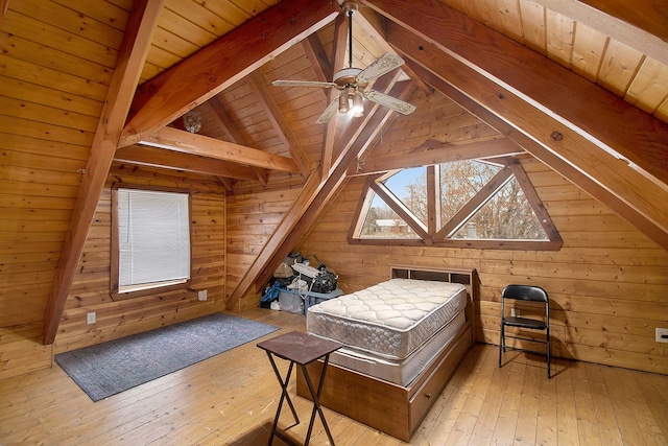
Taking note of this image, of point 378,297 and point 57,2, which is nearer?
point 57,2

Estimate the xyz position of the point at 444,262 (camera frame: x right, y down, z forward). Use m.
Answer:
(1.36, 0.49, 3.58)

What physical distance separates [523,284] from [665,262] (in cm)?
108

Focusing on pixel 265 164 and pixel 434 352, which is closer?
pixel 434 352

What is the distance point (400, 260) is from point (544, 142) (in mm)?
2466

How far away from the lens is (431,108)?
11.4ft

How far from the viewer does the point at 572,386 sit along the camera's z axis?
8.01ft

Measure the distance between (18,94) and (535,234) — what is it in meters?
4.30

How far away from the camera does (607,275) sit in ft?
8.98

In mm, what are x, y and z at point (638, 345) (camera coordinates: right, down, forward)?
(2758, 1107, 2635)

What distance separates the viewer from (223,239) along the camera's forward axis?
15.6 feet

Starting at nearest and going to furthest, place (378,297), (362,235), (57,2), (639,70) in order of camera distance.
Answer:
(639,70) → (57,2) → (378,297) → (362,235)

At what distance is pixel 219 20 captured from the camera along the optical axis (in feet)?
5.78

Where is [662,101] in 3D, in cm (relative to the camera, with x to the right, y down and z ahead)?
(117, -43, 104)

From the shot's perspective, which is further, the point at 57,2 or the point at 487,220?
the point at 487,220

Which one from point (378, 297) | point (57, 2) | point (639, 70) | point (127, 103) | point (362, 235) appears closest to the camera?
point (639, 70)

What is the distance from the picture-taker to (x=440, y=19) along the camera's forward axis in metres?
1.49

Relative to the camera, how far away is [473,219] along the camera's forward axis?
138 inches

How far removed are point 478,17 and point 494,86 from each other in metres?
0.51

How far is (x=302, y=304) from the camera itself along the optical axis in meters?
4.57

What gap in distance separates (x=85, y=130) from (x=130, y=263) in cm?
227

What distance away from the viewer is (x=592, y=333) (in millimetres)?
2795

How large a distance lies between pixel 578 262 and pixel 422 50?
99.8 inches
